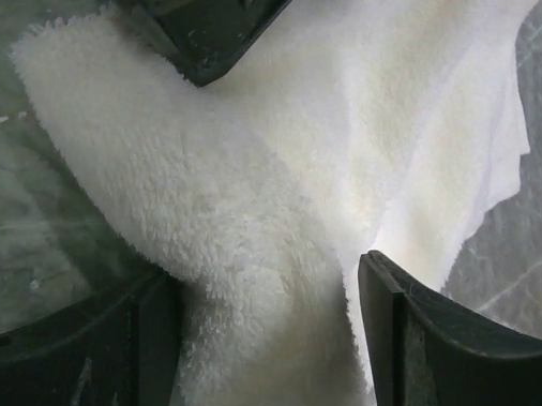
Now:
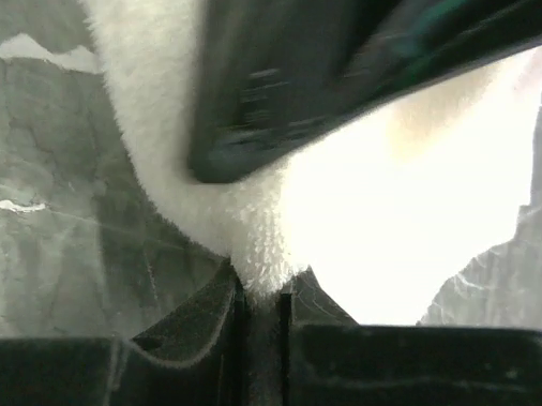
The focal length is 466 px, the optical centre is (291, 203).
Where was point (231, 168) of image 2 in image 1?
moved
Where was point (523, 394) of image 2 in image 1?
on the gripper
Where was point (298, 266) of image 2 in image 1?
moved
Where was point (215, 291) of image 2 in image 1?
on the gripper
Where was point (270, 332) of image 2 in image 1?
on the gripper
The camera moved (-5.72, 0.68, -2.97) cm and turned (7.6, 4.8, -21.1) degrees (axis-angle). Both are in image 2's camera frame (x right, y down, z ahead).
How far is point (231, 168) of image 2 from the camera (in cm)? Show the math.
Same point in image 1: it moved, so can't triangulate
Depth ≈ 10.2 cm
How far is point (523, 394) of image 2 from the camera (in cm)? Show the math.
Same point in image 1: it moves with the camera, so can't triangulate
Depth ≈ 3.1 cm
